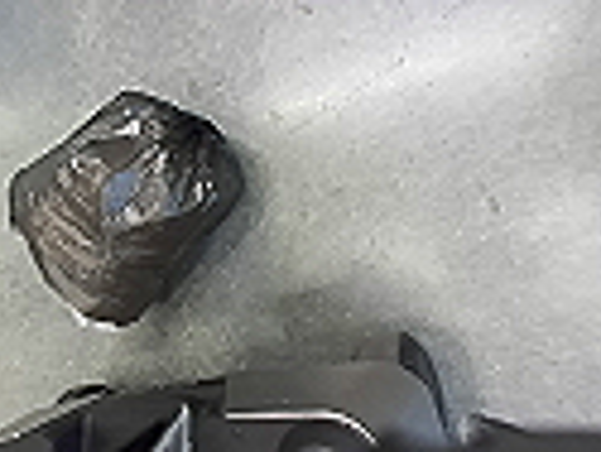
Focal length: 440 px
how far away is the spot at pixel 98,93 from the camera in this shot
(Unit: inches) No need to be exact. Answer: About 35 inches.
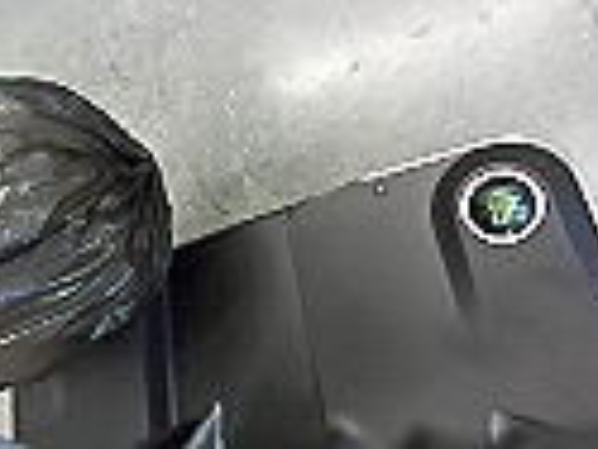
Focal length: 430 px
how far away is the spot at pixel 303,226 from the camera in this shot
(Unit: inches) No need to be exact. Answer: About 15 inches.
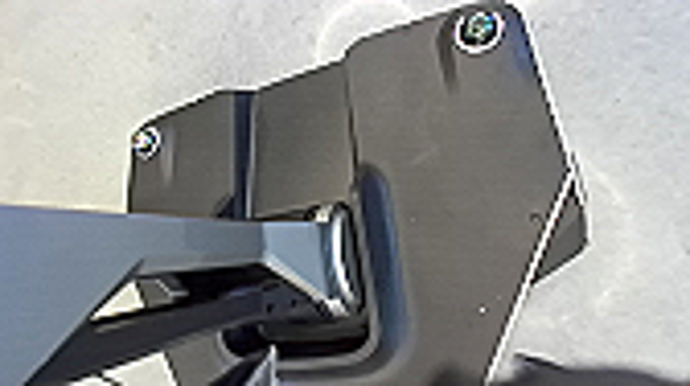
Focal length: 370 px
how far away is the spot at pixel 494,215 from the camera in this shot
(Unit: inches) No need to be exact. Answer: About 16 inches.
